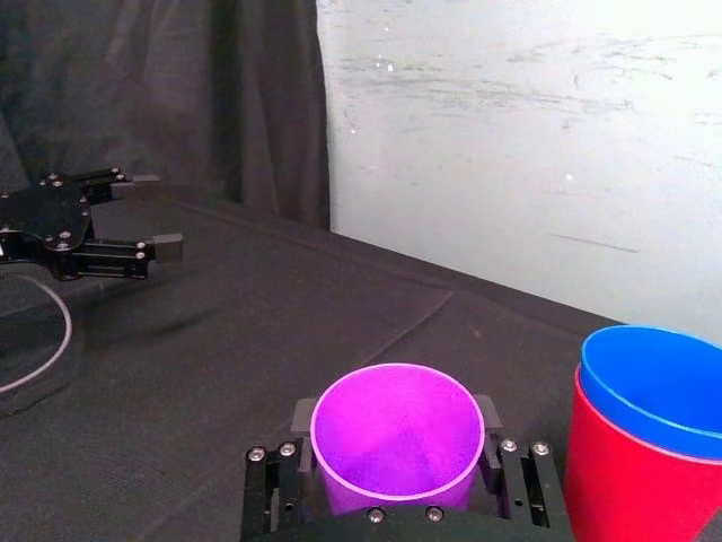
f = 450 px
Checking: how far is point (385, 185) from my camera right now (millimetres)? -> 839 mm
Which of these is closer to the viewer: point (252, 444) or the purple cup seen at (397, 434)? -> the purple cup seen at (397, 434)
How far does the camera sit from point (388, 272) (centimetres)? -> 45.6 cm
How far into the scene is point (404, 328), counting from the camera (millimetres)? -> 364 mm
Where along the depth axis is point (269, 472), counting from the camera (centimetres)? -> 15.0 cm
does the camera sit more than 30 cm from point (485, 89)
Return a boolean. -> true
